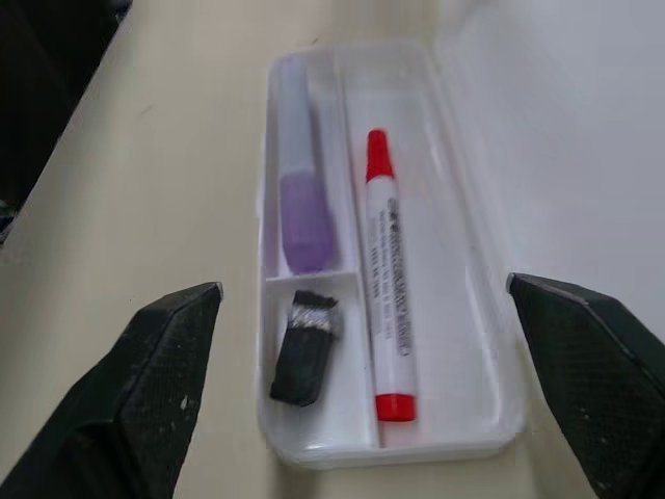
Depth reading at the spot at (283, 450)? Answer in centimeters. Just the number.
14.2

The spot at (268, 149) or the spot at (395, 446), farther from camera?
spot at (268, 149)

From where the camera stands, is the spot at (355, 347) or the spot at (484, 447) closer?
spot at (484, 447)

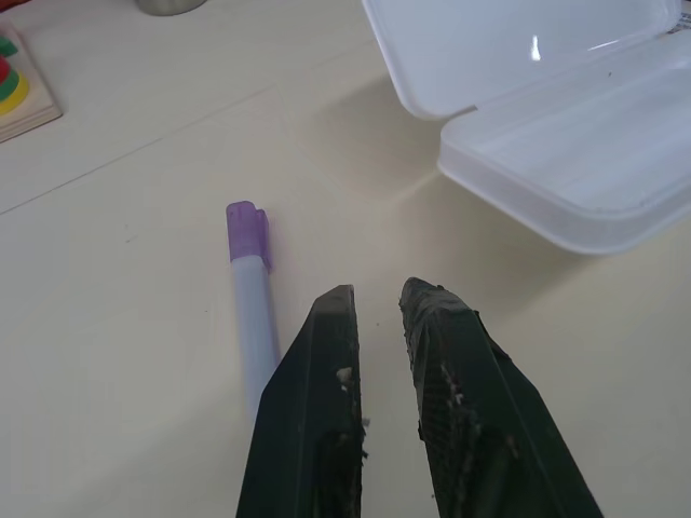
Depth reading at the spot at (203, 116)? Answer in centimeters. Just the number.
30.9

The spot at (471, 337) or the spot at (197, 305), farther from camera?
spot at (197, 305)

From where the camera stands, is the spot at (192, 127) or the spot at (257, 328) closer?
spot at (257, 328)

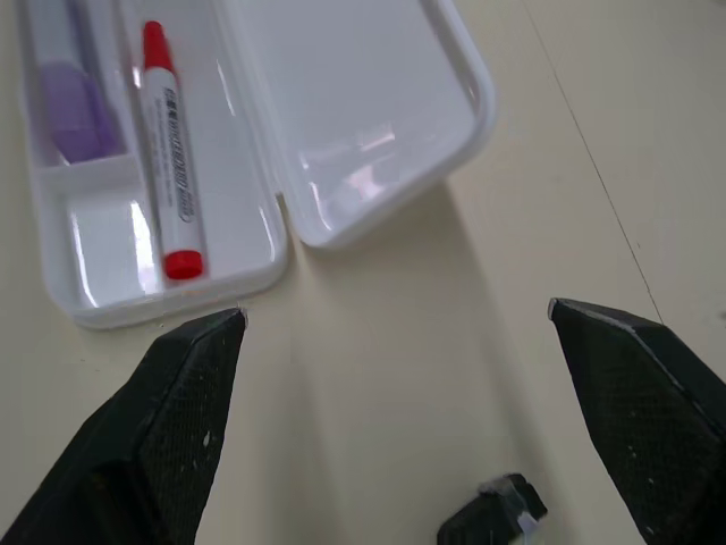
Depth reading at the spot at (613, 432)? Answer in centimeters. Just the number.
7.8

The spot at (129, 387) or the spot at (459, 162), farther from camera?
spot at (459, 162)

From where the camera stands, is the spot at (475, 94) or the spot at (87, 90) closer?
spot at (475, 94)

